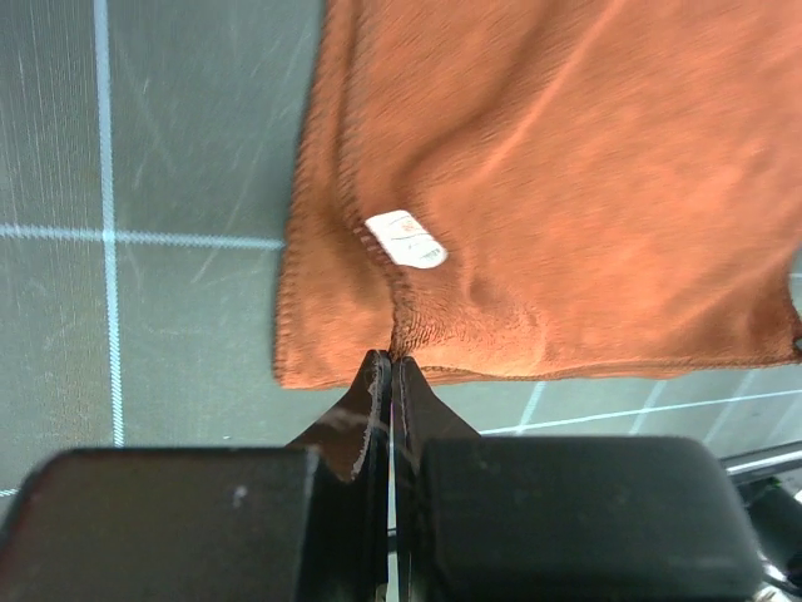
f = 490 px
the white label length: 3cm
